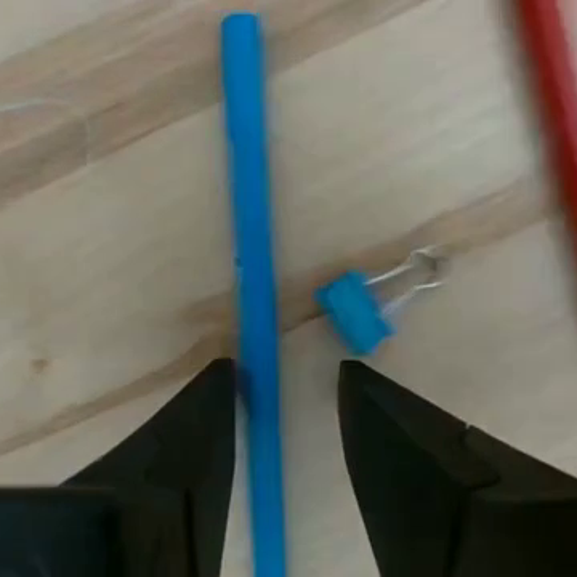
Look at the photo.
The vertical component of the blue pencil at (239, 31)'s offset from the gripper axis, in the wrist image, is seven centimetres up.
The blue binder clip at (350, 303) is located two centimetres from the end effector's fingertips.
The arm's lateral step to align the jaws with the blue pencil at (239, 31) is one centimetre left.
